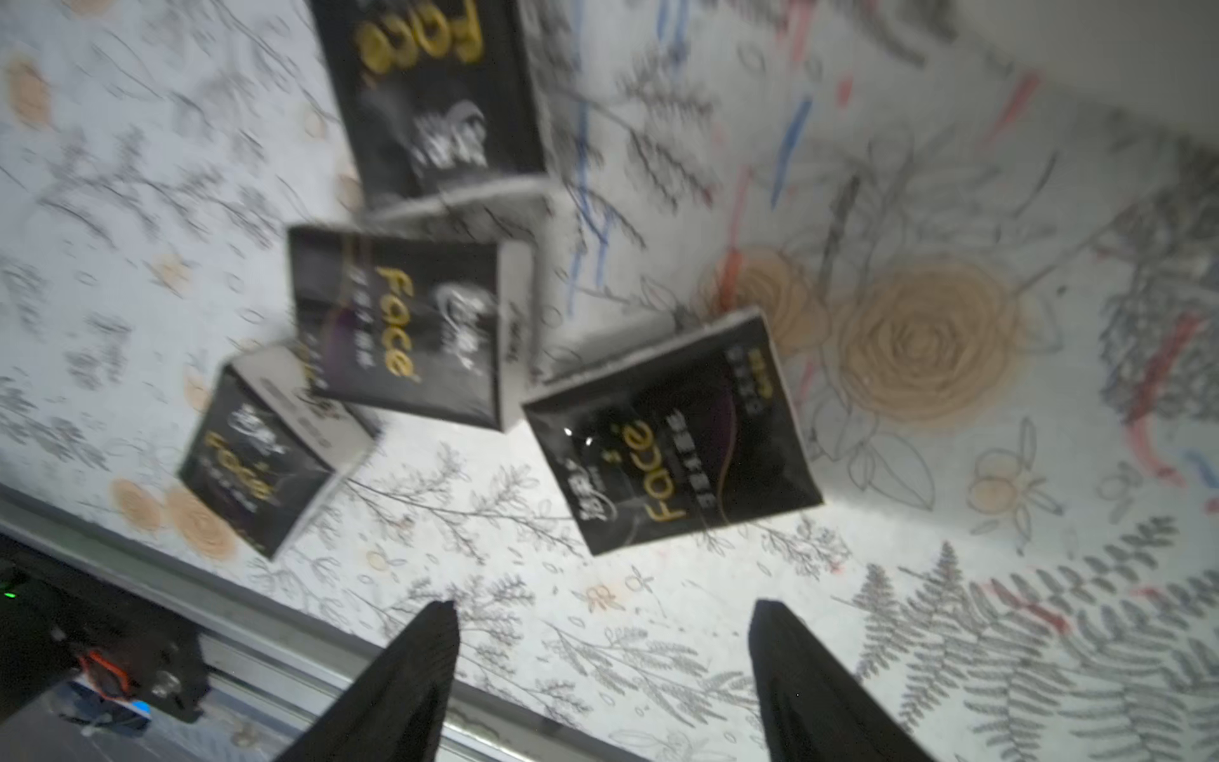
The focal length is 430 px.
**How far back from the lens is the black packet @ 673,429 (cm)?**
10.1

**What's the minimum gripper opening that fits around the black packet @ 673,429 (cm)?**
6.1

